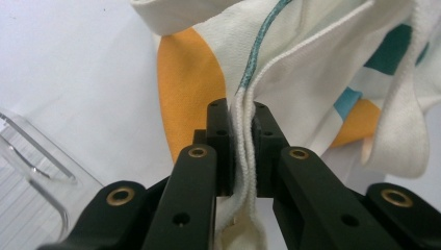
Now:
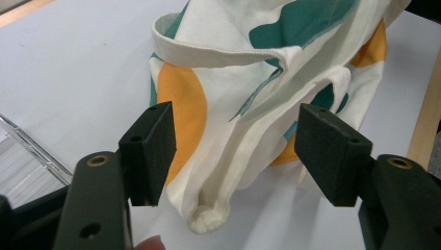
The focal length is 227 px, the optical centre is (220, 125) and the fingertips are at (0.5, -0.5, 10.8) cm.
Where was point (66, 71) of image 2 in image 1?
[63, 45]
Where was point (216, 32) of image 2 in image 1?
out of view
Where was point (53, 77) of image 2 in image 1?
[50, 54]
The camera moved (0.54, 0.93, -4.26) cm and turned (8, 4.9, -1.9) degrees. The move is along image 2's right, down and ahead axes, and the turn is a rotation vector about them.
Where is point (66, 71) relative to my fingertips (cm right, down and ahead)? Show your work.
Same point in image 1: (63, 45)
Lens distortion: small
With the camera's turn undone = (63, 45) rotated by (-8, -4.9, 1.9) degrees = (42, 70)
Shift in x = 42 - 66 = -24 px
Pixels from centre = 42 - 220 = -178 px
Depth = (focal length * move right - pixels from centre * move ahead) / shift = (227 * 0.54 - (-178) * (-4.26)) / (-24) = (122.58 - 758.28) / (-24) = -635.7 / (-24) = 26.5 cm
Right of the camera ≈ -18.3 cm
Down from the camera ≈ -6.4 cm
Offset = (right, down, depth) - fingertips = (-18.3, -6.4, 26.5) - (0.5, -0.5, 10.8) = (-18.8, -5.9, 15.7) cm
Would closing now pinch that exact spot? no
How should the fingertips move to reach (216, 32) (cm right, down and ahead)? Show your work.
Same point in image 1: out of view, so can't triangulate
Depth ≈ 21.6 cm
Right of the camera = (x - centre x) * depth / focal length = (216 - 220) * 21.6 / 227 = -0.4 cm
Down from the camera = (y - centre y) * depth / focal length = (32 - 125) * 21.6 / 227 = -8.8 cm
Offset = (right, down, depth) - fingertips = (-0.4, -8.8, 21.6) - (0.5, -0.5, 10.8) = (-0.9, -8.3, 10.8) cm
Would closing now pinch that exact spot? no
